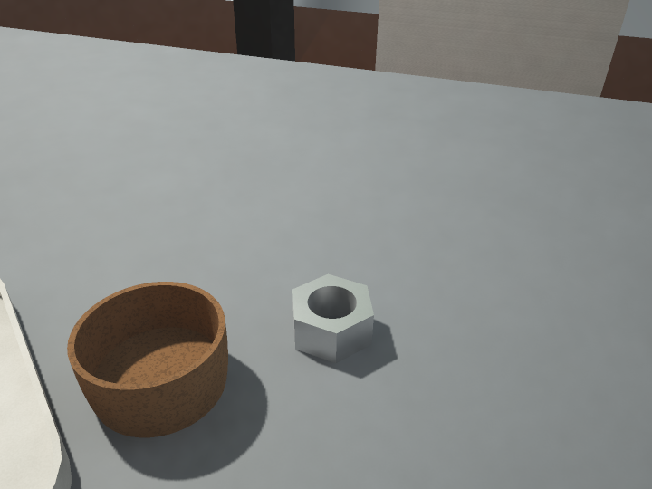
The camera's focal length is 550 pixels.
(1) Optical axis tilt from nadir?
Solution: 55°.
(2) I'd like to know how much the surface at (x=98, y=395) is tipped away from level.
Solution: 89°.
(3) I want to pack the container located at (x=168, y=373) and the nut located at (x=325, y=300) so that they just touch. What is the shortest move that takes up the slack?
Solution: 1.3 in.
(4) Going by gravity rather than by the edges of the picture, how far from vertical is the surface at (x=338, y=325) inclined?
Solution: 90°.
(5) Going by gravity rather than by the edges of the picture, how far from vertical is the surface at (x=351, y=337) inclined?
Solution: 0°.
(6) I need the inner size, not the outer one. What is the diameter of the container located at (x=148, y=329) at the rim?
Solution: 2.4 in.
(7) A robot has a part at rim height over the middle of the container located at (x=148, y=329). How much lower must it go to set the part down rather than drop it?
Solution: 1.0 in.
